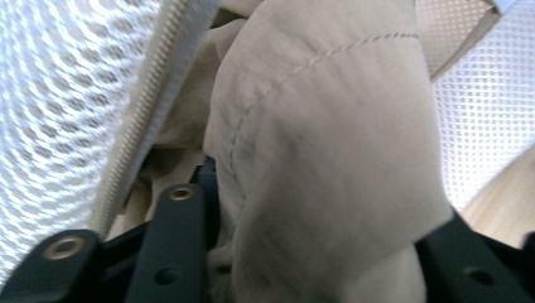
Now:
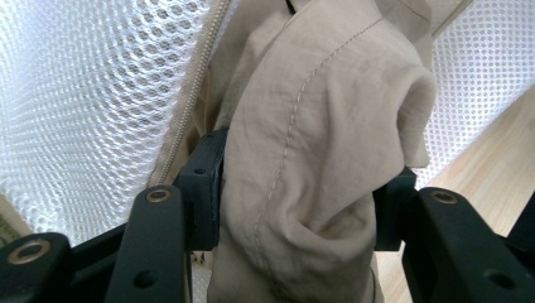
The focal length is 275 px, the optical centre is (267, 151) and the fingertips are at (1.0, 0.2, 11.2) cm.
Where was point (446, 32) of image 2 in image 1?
[444, 77]
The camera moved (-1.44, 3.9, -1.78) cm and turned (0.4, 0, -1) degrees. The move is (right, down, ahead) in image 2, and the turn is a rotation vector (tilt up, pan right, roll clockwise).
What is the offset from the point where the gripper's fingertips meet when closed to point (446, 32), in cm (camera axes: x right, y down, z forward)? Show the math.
In image 1: (444, 77)
Lens distortion: small
Corrected for the turn = (444, 77) rotated by (-0.4, 0, 1) degrees = (445, 82)
Parallax in y = 82 - 32 = 50 px
Pixels from centre = 82 - 151 = -69 px
Depth = (focal length × move down - pixels from centre × move ahead) / parallax = (275 × 3.9 - (-69) × (-1.78)) / 50 = (1072.5 - 122.82) / 50 = 949.68 / 50 = 19.0 cm
Right of the camera ≈ 12.5 cm
Down from the camera ≈ -8.3 cm
Offset = (right, down, depth) - fingertips = (12.5, -8.3, 19.0) - (1.0, 0.2, 11.2) = (11.5, -8.5, 7.8) cm
Between the fingers? no
